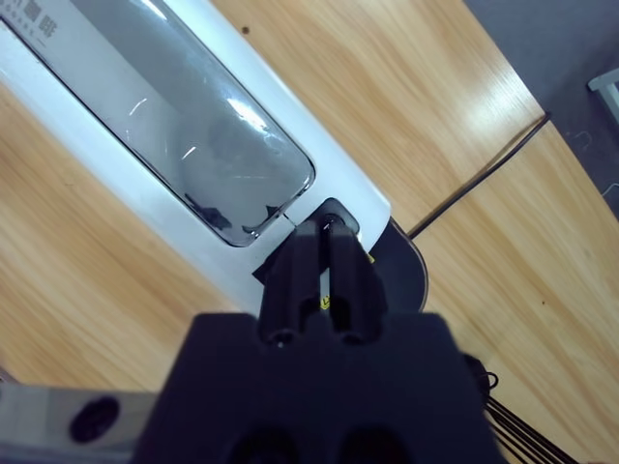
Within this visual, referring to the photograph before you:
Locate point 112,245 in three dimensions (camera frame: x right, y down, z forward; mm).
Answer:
(-221, -1, 309)

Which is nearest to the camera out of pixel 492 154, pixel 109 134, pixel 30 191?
pixel 109 134

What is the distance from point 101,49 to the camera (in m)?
0.103

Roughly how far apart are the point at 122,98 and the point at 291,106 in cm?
6.5

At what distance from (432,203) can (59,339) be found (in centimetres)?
45.7

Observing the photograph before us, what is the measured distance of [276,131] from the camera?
0.369 feet

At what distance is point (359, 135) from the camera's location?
1.137 feet

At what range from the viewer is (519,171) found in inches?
15.04

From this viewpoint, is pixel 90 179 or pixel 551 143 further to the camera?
pixel 551 143

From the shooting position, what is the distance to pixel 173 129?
111mm

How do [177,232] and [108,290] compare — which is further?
[108,290]

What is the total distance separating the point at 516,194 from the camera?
1.258 feet

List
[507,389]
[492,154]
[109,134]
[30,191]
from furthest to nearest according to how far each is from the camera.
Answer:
[507,389] → [492,154] → [30,191] → [109,134]

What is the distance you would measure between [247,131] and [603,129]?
1853 millimetres

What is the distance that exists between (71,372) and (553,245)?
0.623 metres

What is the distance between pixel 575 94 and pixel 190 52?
1766 mm

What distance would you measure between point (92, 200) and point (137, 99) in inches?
10.13

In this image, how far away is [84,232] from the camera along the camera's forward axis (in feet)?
0.995

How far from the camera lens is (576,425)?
1.405 feet

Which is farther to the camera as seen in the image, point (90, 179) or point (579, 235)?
point (579, 235)

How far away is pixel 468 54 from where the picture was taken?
14.21 inches

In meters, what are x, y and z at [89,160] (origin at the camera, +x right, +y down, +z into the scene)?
(-0.094, -0.035, 0.117)

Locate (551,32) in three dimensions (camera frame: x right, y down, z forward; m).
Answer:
(1.027, -0.939, 1.211)
